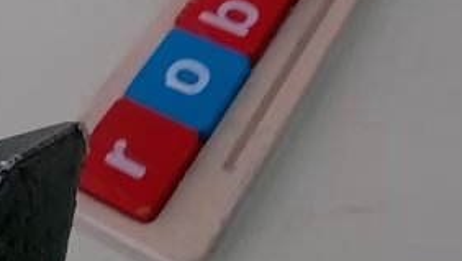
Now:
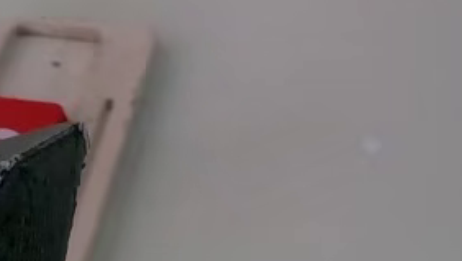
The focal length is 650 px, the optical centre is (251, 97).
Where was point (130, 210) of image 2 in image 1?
[369, 25]
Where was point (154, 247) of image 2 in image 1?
[385, 55]
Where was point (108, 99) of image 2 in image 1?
out of view
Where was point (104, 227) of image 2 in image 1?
[346, 31]
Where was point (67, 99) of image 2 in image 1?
out of view
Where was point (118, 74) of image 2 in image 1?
out of view
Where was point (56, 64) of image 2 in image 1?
out of view
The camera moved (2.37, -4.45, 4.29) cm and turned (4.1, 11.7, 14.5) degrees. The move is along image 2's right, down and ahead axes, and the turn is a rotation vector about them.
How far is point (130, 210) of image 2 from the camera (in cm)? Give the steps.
Same point in image 1: (369, 25)
Lens distortion: small
With the camera's turn undone = (369, 25) rotated by (-4.1, -11.7, -14.5) degrees = (221, 62)
Shift in y = 62 - 210 = -148 px
Pixels from centre = 62 - 97 = -35 px
Depth = (focal length * move down - pixels from centre * move ahead) / shift = (650 * (-4.45) - (-35) * 4.29) / (-148) = (-2892.5 - (-150.15)) / (-148) = -2742.35 / (-148) = 18.5 cm
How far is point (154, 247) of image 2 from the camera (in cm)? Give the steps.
Same point in image 1: (385, 55)
Lens distortion: small
With the camera's turn undone = (385, 55) rotated by (-4.1, -11.7, -14.5) degrees = (243, 87)
Shift in y = 87 - 247 = -160 px
Pixels from centre = 87 - 97 = -10 px
Depth = (focal length * move down - pixels from centre * move ahead) / shift = (650 * (-4.45) - (-10) * 4.29) / (-160) = (-2892.5 - (-42.9)) / (-160) = -2849.6 / (-160) = 17.8 cm
